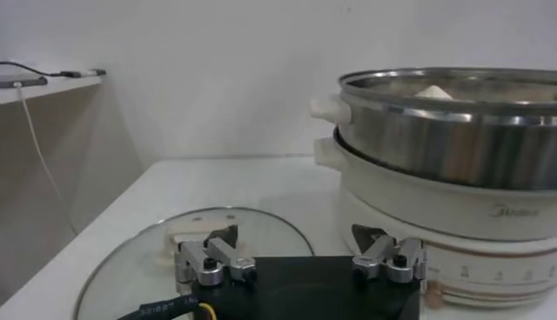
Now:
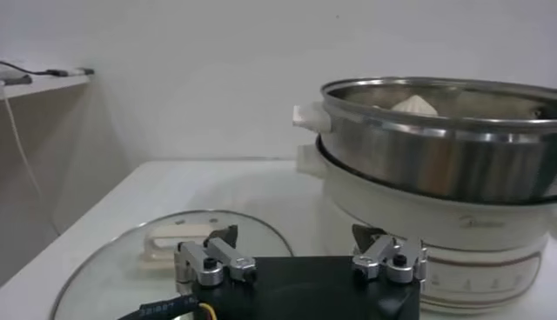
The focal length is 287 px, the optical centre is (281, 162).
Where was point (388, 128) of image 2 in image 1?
[410, 115]
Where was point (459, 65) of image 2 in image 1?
[474, 56]
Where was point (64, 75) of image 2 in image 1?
[78, 76]
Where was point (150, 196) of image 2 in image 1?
[165, 194]
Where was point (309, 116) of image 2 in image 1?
[328, 108]
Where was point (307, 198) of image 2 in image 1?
[323, 194]
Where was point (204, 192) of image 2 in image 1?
[219, 190]
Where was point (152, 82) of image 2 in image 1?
[164, 81]
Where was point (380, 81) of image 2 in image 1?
[398, 72]
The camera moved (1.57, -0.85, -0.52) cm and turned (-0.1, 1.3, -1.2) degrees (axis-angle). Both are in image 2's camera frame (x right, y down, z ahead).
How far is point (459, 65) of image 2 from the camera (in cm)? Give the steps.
Same point in image 1: (474, 56)
Lens distortion: small
Without the rotation = (474, 56) rotated by (0.1, -1.3, 1.2) degrees = (467, 61)
Disparity in x = 467 - 459 = 8 px, too small to triangulate
Depth by eye: about 62.8 cm
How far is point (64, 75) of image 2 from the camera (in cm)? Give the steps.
Same point in image 1: (78, 76)
Lens distortion: small
Without the rotation = (78, 76) rotated by (0.1, -1.3, 1.2) degrees = (70, 70)
Disparity in x = 70 - 64 = 6 px, too small to triangulate
Depth by eye: about 58.9 cm
